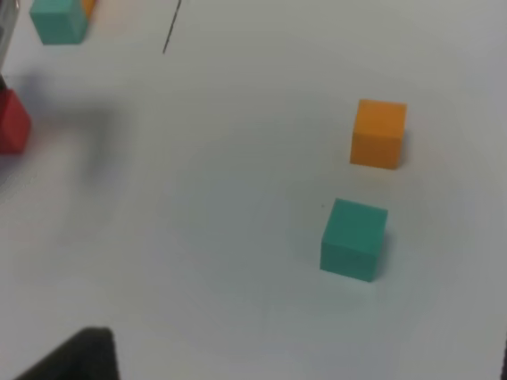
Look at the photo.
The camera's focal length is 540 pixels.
Picture-wise, does getting the teal cube located at (352, 243) to the orange block located at (379, 120) require moving it down or up?
(A) down (B) up
B
Which 3D move takes the teal cube located at (352, 243) to the red block located at (14, 118), stated as camera left/right, up/down and forward/back distances?
(A) right: 281 mm, down: 104 mm and forward: 94 mm (B) right: 281 mm, up: 104 mm and forward: 94 mm (C) left: 281 mm, up: 104 mm and forward: 94 mm (D) left: 281 mm, down: 104 mm and forward: 94 mm
C
Which side of the image should the orange block located at (379, 120) move toward to become horizontally centred?
(A) right (B) left
B
